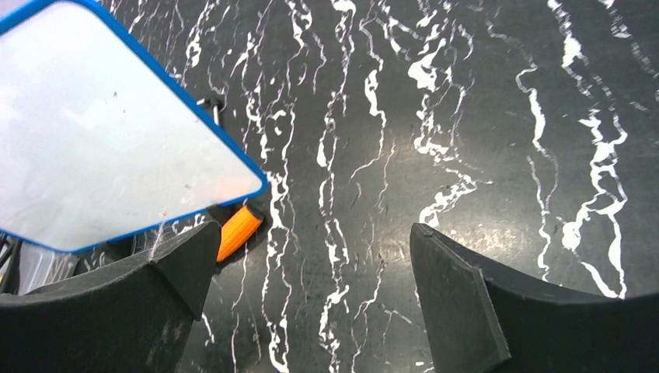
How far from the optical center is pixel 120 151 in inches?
10.83

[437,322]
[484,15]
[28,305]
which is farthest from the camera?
[484,15]

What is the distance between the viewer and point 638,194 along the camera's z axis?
0.25 meters

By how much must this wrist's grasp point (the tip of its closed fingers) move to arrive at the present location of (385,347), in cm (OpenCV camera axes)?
(5.4, 11.3, 12.8)

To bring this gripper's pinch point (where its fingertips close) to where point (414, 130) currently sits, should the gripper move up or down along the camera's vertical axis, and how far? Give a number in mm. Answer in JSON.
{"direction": "up", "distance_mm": 74}

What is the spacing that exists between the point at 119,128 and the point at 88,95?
31 mm

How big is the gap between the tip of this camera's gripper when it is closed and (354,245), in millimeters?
167

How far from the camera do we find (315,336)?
0.30 meters

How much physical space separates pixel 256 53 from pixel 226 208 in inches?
7.98

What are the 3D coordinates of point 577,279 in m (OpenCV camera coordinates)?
(0.182, 0.066, 0.245)

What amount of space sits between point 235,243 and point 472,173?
9.16 inches

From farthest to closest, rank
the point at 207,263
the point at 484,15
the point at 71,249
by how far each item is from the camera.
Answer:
1. the point at 71,249
2. the point at 484,15
3. the point at 207,263

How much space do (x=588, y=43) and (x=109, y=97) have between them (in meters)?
0.39

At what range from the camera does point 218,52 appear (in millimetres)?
445

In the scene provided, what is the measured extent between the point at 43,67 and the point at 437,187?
29.9 cm

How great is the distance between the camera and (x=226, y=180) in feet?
1.04

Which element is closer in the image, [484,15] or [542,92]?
[542,92]

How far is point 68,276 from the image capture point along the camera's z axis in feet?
1.37

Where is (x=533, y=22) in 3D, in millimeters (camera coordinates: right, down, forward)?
(188, -155, 309)

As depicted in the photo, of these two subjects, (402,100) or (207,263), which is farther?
(402,100)

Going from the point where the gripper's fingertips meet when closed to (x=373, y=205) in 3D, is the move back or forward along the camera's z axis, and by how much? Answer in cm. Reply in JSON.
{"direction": "forward", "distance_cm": 16.5}

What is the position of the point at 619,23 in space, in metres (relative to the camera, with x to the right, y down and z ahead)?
(0.245, -0.141, 0.283)

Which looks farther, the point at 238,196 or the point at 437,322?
the point at 238,196

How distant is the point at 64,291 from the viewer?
0.07 metres

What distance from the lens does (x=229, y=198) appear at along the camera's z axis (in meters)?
0.34

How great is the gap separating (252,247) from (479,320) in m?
0.29

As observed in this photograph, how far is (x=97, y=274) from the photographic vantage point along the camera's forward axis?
87mm
